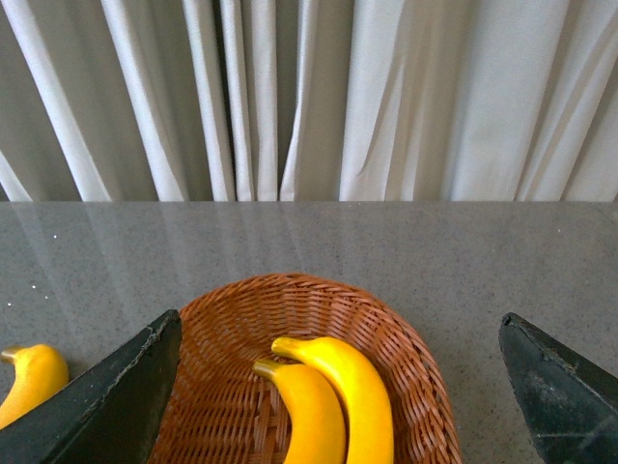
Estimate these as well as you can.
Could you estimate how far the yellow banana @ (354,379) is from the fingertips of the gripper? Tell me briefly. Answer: Roughly 226 mm.
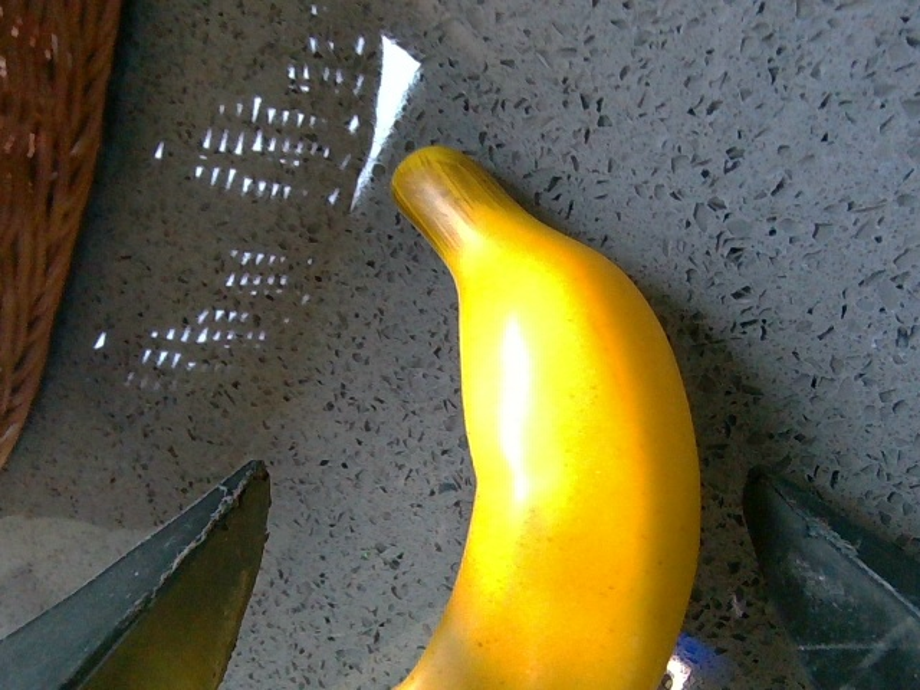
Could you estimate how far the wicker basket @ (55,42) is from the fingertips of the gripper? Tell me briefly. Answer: Roughly 139 mm.
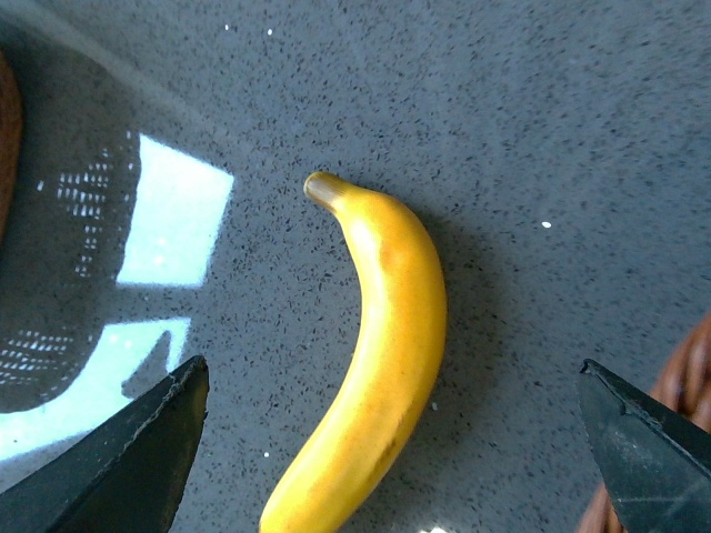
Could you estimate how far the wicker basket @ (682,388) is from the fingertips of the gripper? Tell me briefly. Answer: Roughly 107 mm.
